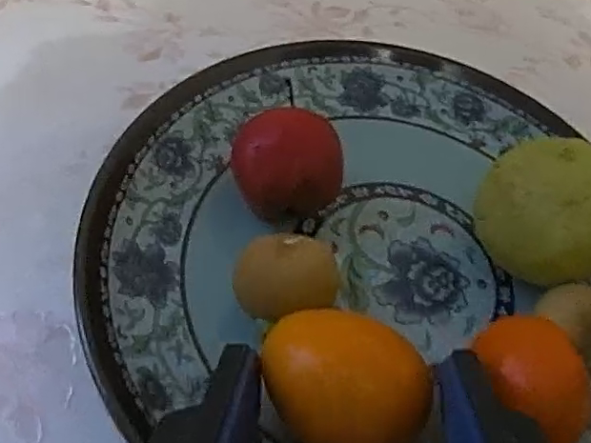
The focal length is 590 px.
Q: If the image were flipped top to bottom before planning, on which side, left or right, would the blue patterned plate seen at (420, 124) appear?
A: right
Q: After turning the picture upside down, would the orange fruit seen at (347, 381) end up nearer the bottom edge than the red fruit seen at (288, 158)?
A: no
